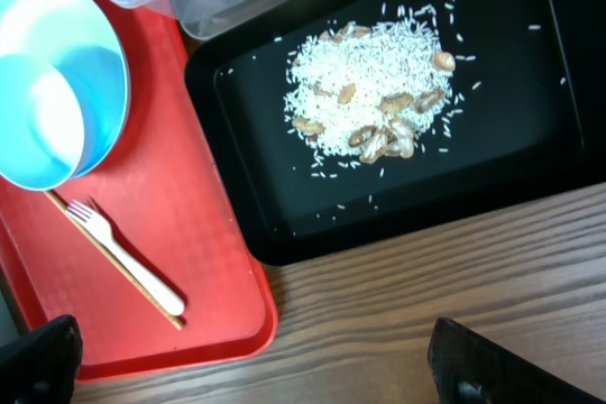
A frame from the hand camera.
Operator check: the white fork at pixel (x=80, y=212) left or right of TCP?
left
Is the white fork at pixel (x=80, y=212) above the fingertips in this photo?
Yes
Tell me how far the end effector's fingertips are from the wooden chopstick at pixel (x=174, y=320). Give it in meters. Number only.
0.309
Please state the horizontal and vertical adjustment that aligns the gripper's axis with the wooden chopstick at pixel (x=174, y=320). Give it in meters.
left by 0.085, down by 0.199
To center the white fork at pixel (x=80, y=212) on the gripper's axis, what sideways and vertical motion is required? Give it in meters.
left by 0.184, down by 0.097
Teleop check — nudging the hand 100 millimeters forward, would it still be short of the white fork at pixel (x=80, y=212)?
Yes
